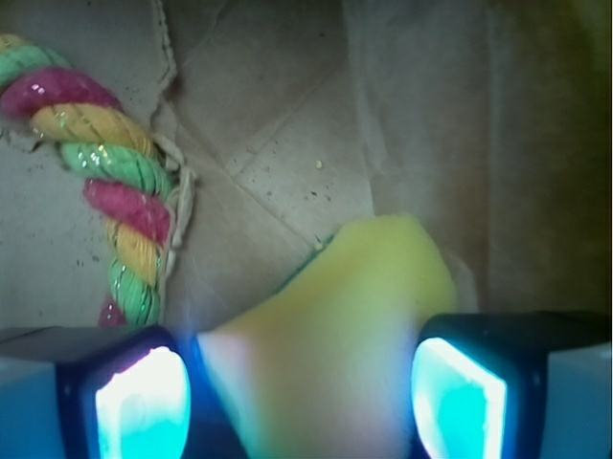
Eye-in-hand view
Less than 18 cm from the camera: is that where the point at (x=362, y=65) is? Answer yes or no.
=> Yes.
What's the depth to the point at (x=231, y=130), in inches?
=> 3.6
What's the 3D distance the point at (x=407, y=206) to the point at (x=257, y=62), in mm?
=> 62
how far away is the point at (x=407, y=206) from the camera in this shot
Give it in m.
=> 0.096
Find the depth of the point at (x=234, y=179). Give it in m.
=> 0.091
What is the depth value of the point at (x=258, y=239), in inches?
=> 3.6
